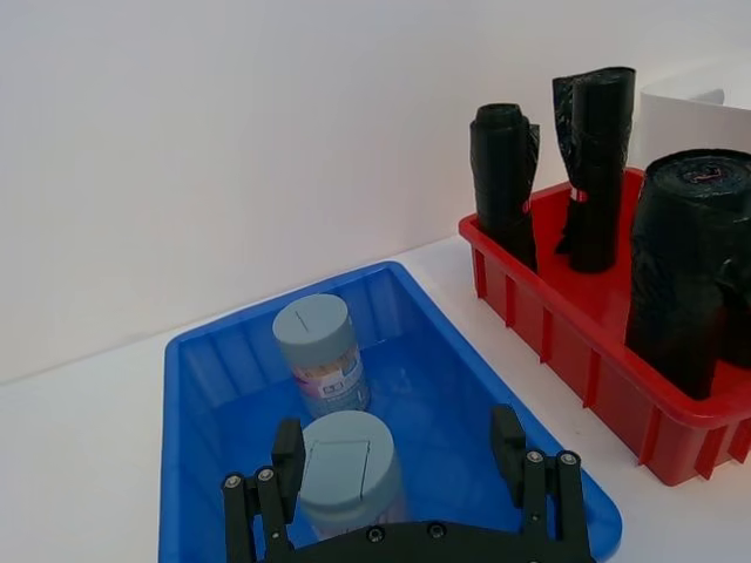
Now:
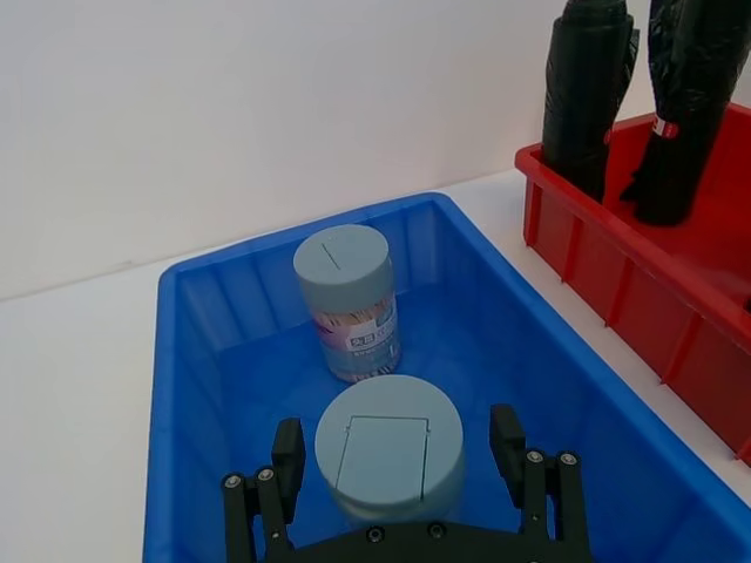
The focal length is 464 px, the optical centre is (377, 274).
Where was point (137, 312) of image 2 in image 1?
[145, 378]
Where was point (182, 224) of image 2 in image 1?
[182, 298]
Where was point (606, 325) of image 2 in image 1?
[541, 361]
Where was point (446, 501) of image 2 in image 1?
[386, 503]
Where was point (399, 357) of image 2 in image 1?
[367, 401]
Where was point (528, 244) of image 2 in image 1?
[480, 296]
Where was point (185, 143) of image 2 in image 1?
[184, 231]
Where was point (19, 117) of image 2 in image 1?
[47, 222]
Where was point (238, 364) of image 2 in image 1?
[233, 417]
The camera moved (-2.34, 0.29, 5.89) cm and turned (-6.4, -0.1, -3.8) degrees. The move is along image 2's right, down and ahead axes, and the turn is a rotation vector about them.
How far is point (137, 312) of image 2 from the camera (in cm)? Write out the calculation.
In image 1: (145, 378)
Lens distortion: small
Corrected for the turn = (145, 378) rotated by (6.4, 0.1, 3.8) degrees = (145, 309)
Disparity in x = 145 - 137 = 8 px, too small to triangulate
Depth by eye: about 34.5 cm
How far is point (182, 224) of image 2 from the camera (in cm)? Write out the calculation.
In image 1: (182, 298)
Lens distortion: small
Corrected for the turn = (182, 298) rotated by (6.4, 0.1, 3.8) degrees = (183, 233)
Disparity in y = 233 - 224 = 9 px, too small to triangulate
Depth by eye: about 38.3 cm
